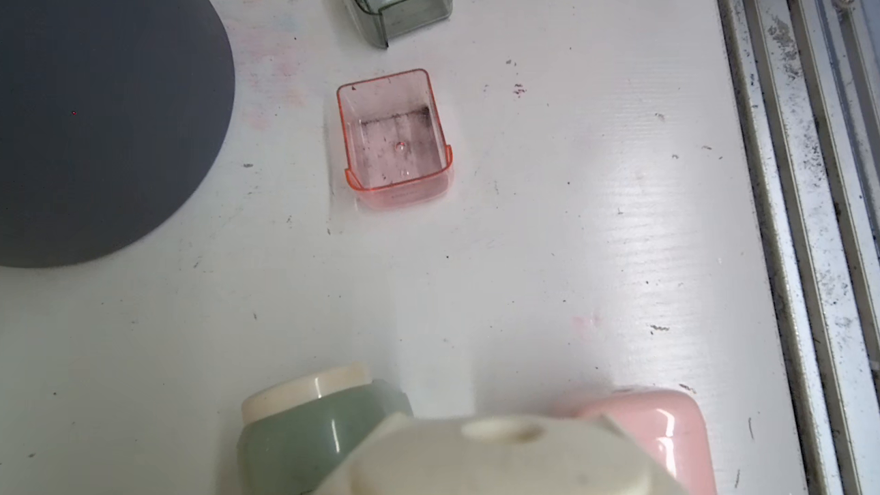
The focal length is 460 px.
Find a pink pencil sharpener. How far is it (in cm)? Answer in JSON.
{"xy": [398, 151], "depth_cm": 26.8}
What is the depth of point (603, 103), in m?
0.28
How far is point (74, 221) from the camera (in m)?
0.21
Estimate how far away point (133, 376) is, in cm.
23.6
